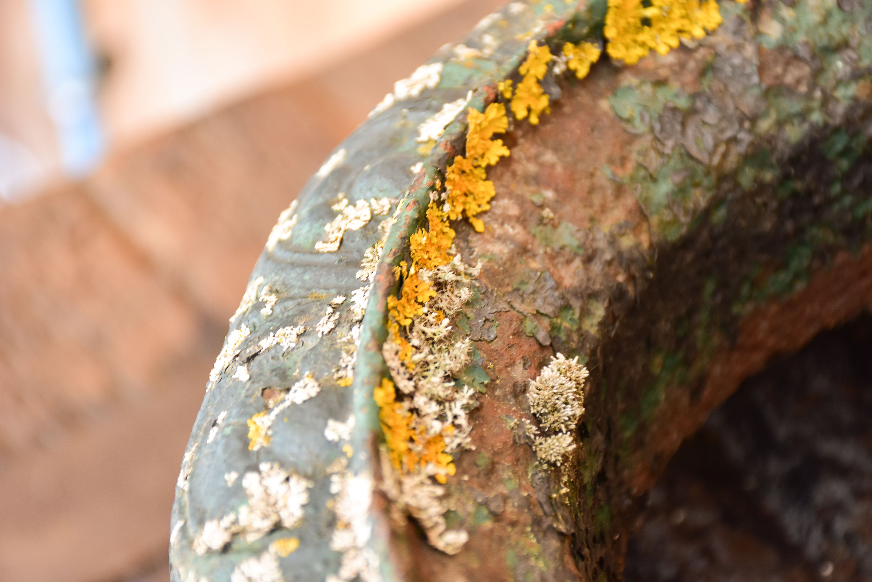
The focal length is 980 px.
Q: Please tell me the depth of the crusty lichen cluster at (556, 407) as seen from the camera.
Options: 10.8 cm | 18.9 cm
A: 18.9 cm
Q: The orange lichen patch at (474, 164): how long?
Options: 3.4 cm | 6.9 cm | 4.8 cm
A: 3.4 cm
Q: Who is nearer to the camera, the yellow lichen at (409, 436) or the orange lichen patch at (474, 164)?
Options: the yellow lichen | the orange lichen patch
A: the yellow lichen
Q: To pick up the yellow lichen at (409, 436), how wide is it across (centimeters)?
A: 1.1 cm
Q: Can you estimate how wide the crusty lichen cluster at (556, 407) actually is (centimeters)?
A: 1.1 cm
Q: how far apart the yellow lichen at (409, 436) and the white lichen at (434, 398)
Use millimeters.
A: 11 mm
